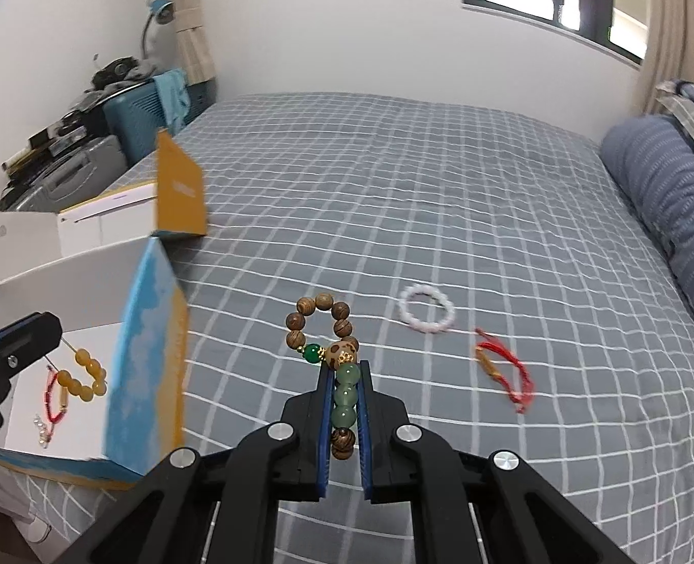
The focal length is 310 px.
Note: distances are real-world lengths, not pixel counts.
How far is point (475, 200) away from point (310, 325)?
0.42 m

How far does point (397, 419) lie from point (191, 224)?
42.1cm

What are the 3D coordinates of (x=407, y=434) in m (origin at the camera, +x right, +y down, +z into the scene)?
(0.015, 0.038, 0.071)

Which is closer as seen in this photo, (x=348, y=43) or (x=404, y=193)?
(x=404, y=193)

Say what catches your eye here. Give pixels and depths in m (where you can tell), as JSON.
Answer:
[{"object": "gold tube", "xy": [488, 362], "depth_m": 0.292}, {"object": "grey checked bedspread", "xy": [441, 192], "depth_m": 0.580}, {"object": "open white box", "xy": [84, 288], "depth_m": 0.288}, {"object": "blue striped bolster", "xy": [681, 232]}, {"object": "white bead bracelet", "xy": [427, 306]}]

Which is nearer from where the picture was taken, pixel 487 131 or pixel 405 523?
pixel 405 523

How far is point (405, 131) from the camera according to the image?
80.4cm

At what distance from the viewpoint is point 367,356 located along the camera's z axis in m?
0.31

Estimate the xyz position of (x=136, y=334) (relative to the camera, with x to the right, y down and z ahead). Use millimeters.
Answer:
(-170, 40, 209)

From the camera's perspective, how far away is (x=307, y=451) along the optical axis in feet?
0.23

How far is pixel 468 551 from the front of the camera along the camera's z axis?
0.117ft

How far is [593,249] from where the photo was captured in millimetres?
456

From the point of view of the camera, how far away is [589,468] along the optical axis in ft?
0.65

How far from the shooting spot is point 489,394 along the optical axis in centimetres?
27.1

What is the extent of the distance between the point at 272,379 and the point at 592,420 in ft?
1.13

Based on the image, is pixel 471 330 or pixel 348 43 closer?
pixel 471 330

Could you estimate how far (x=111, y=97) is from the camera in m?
0.69

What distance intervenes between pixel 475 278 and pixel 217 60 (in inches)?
51.13
